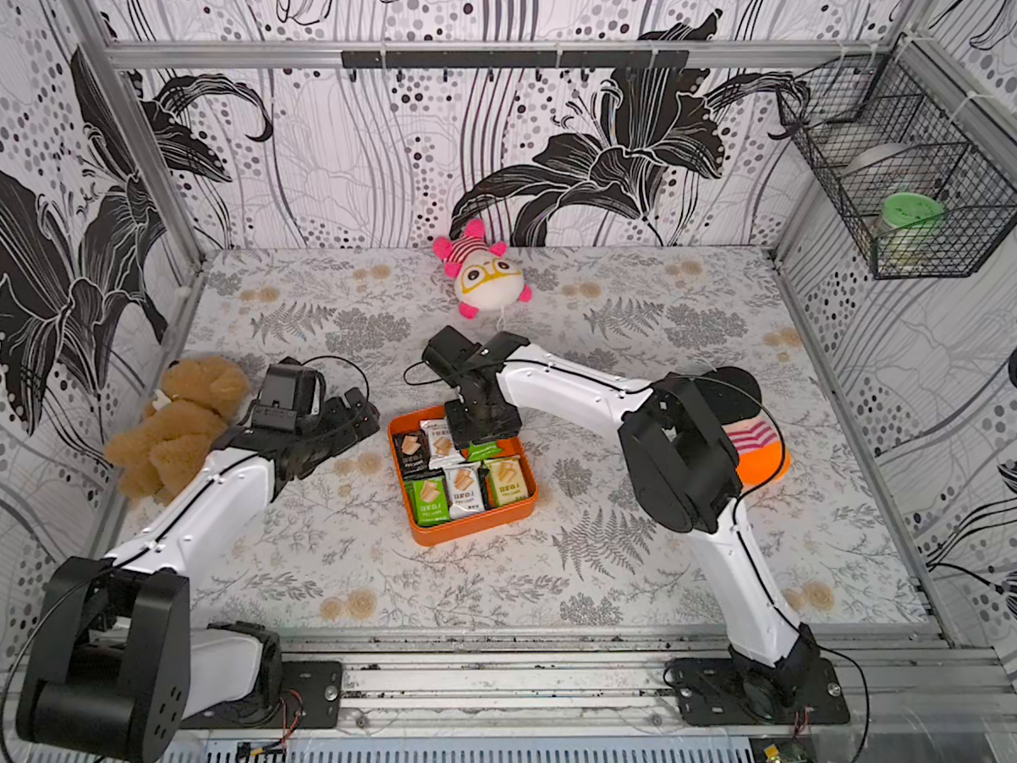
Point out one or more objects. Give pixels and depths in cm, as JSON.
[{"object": "black wire basket", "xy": [925, 182], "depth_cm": 82.6}, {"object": "tan teddy bear plush", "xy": [200, 392], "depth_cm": 93.0}, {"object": "green lidded cup", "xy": [909, 216], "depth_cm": 80.3}, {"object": "white pink owl plush", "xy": [484, 278], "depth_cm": 109.8}, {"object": "aluminium corner frame post", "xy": [127, 112], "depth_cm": 99.5}]
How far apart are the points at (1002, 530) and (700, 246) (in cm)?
66.3
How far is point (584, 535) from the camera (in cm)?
88.3
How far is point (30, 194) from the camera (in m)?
0.801
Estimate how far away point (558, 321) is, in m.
1.135
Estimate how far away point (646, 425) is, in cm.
56.2
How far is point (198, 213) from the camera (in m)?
1.199
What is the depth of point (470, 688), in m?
0.765
